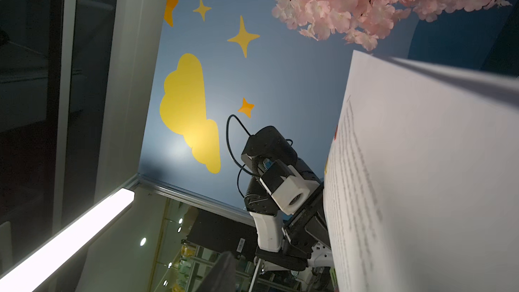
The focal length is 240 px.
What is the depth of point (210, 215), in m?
1.027
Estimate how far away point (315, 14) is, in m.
0.392
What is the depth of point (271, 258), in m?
0.521
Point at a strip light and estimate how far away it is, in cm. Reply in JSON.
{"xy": [24, 275], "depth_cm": 50.5}
